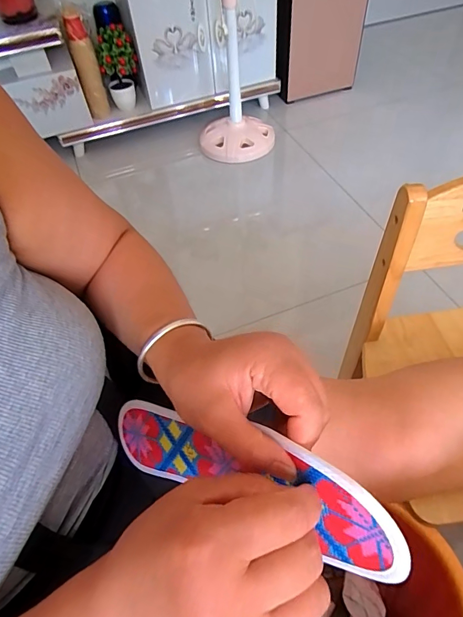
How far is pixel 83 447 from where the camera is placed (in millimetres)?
326

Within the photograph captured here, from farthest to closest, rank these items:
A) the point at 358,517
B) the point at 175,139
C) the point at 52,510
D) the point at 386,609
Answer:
the point at 175,139 > the point at 386,609 > the point at 52,510 > the point at 358,517

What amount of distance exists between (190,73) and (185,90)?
5.8 cm

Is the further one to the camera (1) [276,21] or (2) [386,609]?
(1) [276,21]

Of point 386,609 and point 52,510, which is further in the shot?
point 386,609

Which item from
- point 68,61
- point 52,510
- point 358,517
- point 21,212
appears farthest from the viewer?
point 68,61

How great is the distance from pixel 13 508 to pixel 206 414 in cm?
13.5

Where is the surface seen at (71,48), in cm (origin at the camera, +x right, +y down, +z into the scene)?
(-50.3, -81.7, 124.4)

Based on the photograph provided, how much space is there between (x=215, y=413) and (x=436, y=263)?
411mm

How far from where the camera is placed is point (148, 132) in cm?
149.3

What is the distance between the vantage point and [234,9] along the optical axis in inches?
45.43

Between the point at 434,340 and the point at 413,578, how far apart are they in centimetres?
33.1

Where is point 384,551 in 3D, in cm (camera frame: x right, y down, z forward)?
(7.6, 12.1, 19.2)

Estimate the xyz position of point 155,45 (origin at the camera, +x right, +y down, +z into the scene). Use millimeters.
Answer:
(-248, -864, 1299)

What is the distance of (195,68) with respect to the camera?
1.40 m

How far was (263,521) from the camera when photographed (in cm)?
16.6

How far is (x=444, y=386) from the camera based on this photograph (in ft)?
1.41

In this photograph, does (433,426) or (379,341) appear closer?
(433,426)

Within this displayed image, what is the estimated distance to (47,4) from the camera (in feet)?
4.14

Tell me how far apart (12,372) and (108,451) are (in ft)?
0.44

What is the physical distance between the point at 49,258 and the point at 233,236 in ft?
6.25

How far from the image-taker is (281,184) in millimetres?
1551

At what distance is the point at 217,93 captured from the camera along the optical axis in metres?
1.46
